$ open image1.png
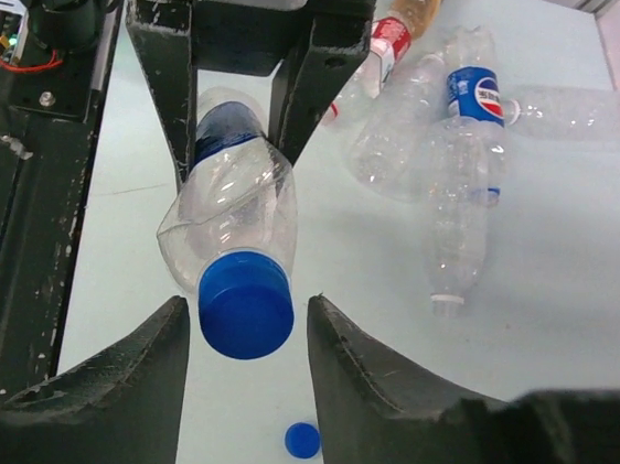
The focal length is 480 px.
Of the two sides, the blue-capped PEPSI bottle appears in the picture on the right.
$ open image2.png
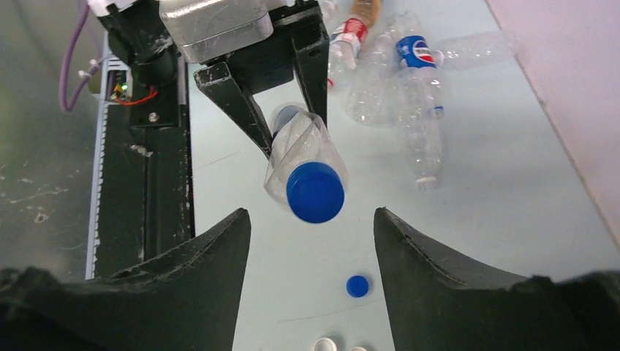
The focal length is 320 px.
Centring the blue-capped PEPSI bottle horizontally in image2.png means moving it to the left.
